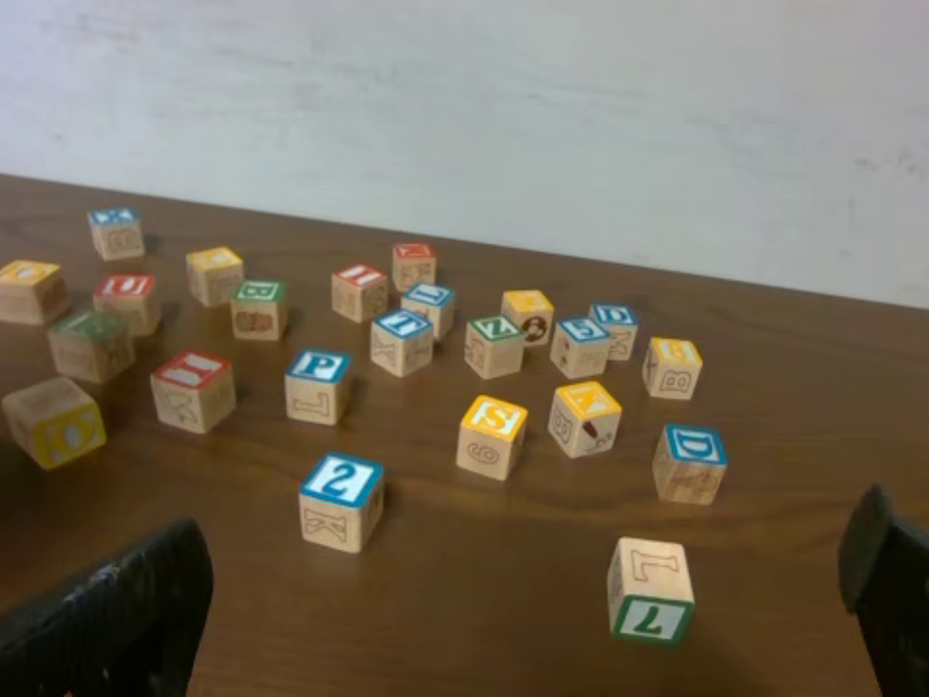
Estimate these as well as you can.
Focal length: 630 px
Input: Could a small leftward step, from the camera's view, help line the gripper up with the block at column 343, row 484?
Output: yes
Input: After a quarter turn to the right, which edge would the cube at column 51, row 409 be closer to, the top or bottom?
Output: top
Input: If the image were flipped left-to-right, on which side of the cube at column 51, row 409 would the block at column 343, row 484 be, left or right?
Output: left
